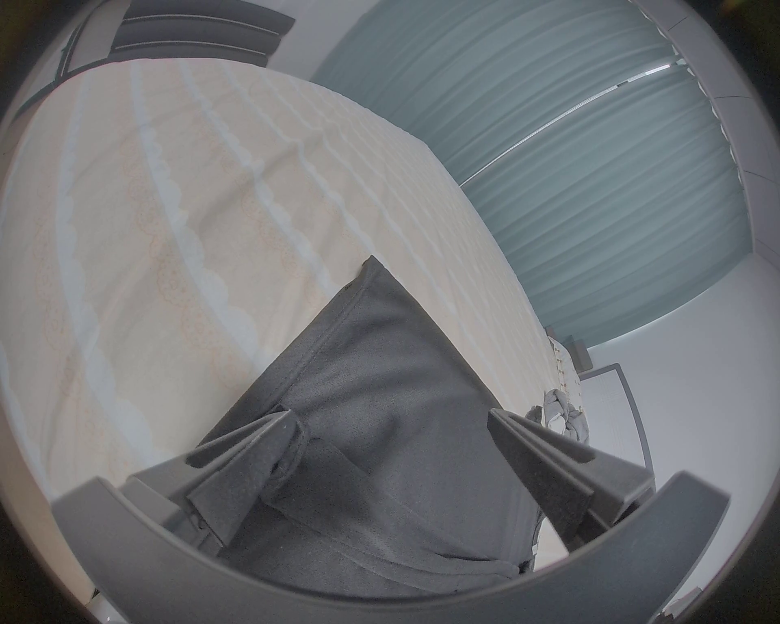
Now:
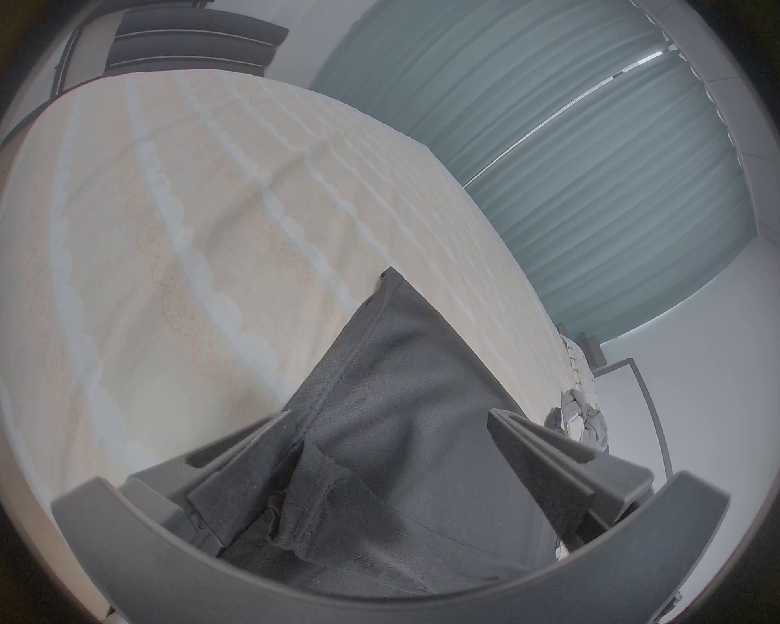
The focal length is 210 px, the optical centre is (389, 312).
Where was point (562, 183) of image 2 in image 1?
[558, 187]
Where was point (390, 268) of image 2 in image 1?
[371, 257]
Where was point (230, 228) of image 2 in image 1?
[222, 212]
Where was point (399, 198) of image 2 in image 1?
[390, 192]
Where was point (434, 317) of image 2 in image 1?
[414, 306]
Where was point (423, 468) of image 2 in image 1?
[392, 446]
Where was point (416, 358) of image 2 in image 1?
[392, 342]
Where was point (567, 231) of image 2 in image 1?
[560, 235]
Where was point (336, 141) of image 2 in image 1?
[331, 134]
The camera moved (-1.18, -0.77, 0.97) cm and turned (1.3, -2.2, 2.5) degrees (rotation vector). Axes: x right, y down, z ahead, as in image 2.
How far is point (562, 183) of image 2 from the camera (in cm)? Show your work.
Match in image 1: (558, 187)
Lens distortion: too large to triangulate
Depth ≈ 98.4 cm
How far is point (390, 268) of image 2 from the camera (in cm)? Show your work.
Match in image 1: (371, 257)
Lens distortion: small
With the camera's turn undone = (371, 257) rotated by (-1.3, 2.2, -2.5) degrees = (377, 263)
Parallax in x = 377 - 390 = -13 px
Pixels from centre = 377 - 389 = -12 px
Depth = (focal length * move right - pixels from centre * move ahead) / parallax = (210 * (-1.18) - (-12) * 0.97) / (-13) = (-247.8 - (-11.64)) / (-13) = -236.16 / (-13) = 18.2 cm
